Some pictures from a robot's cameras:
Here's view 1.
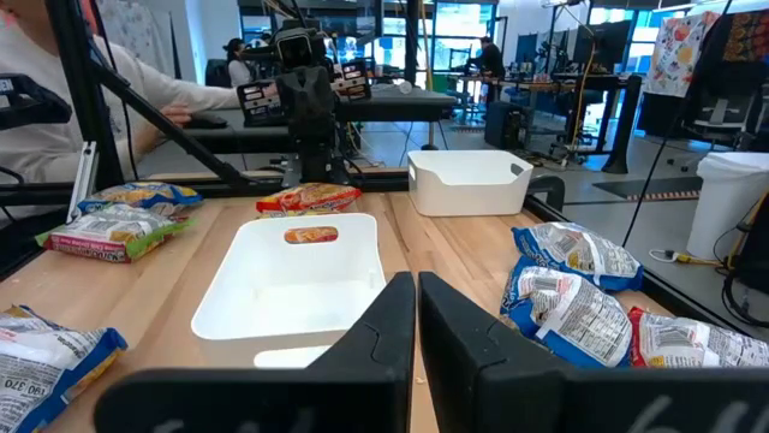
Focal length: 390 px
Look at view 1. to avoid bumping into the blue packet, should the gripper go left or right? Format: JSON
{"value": "left"}

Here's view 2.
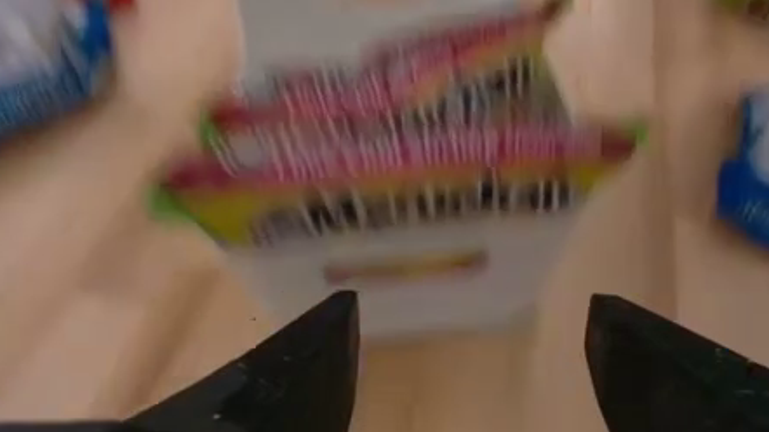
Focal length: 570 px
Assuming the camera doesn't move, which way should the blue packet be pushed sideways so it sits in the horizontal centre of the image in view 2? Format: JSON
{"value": "right"}

